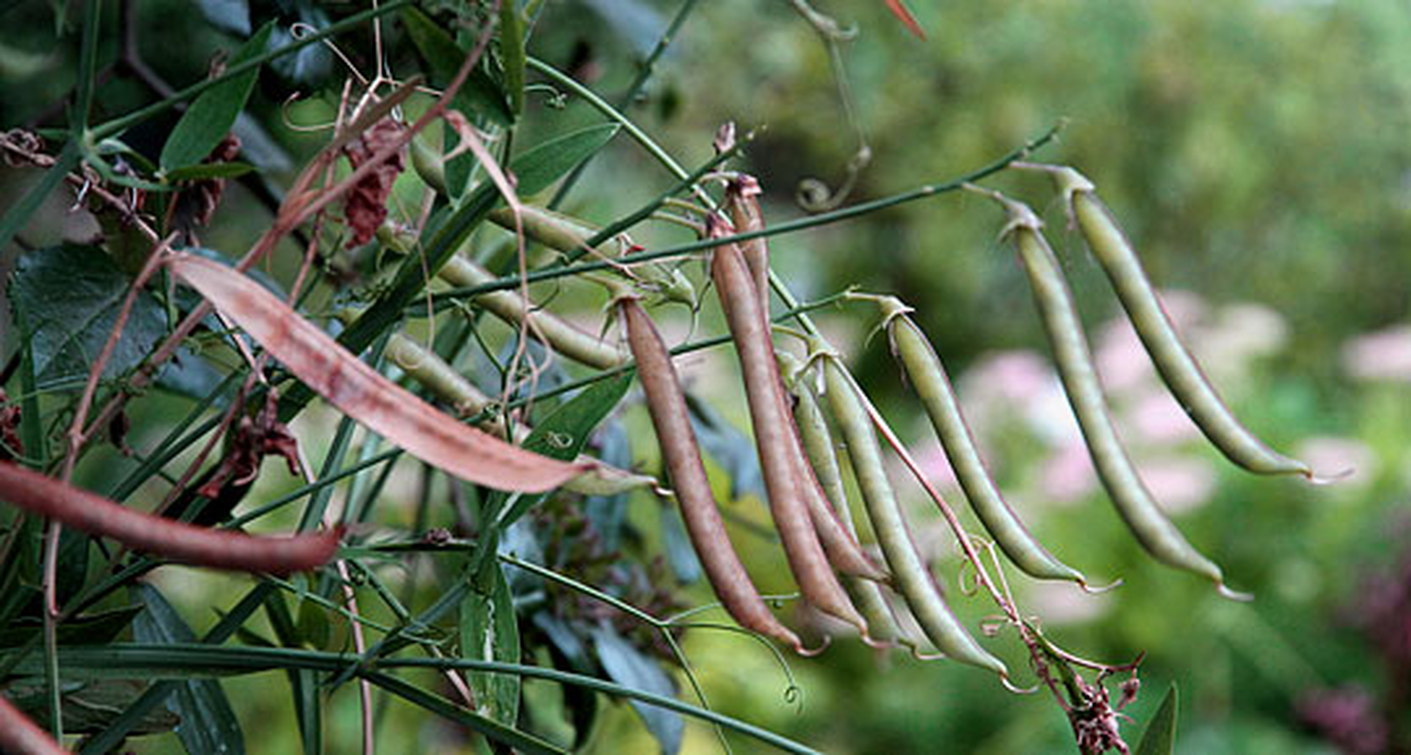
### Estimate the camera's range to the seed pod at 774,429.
Around 0.375 metres.

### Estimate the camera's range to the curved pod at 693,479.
Around 0.367 metres.

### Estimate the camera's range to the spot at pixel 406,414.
Around 0.334 metres.

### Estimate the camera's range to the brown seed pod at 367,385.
Around 0.336 metres.

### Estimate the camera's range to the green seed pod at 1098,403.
Around 0.397 metres.

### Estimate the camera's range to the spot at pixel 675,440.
Around 0.367 metres.

